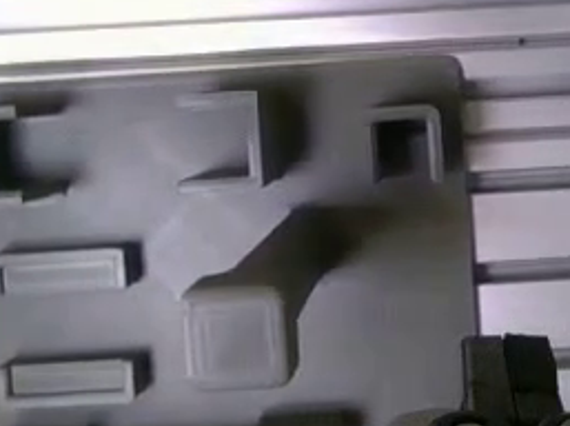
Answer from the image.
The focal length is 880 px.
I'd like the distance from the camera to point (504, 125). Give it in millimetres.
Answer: 364 millimetres
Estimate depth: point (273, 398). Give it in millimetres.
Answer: 391 millimetres
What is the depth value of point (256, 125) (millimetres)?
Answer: 337 millimetres
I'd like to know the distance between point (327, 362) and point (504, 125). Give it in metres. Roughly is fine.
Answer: 0.13 metres
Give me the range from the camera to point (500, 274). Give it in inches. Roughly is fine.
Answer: 15 inches
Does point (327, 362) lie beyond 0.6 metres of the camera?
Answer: nope
